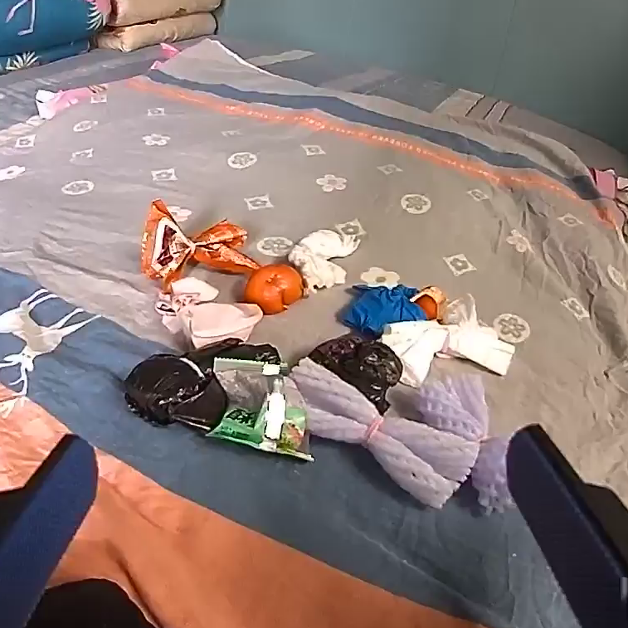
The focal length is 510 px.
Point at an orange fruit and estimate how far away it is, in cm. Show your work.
Location: (274, 288)
Edge pixels: (251, 273), (296, 300)
Size in pixels = sqrt((296 - 251)^2 + (300 - 273)^2) = 52 px
Real size: about 5.2 cm
Depth = focal length * real size / size in pixels = 510 * 5.2 / 52 = 51.0 cm
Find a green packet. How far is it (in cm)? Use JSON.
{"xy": [264, 427], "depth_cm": 34.6}
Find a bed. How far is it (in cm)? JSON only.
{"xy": [301, 601], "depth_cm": 26.3}
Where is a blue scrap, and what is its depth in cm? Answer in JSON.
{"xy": [376, 307], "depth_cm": 49.5}
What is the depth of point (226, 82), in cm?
109.5
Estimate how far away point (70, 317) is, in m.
0.46
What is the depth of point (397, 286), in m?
0.53
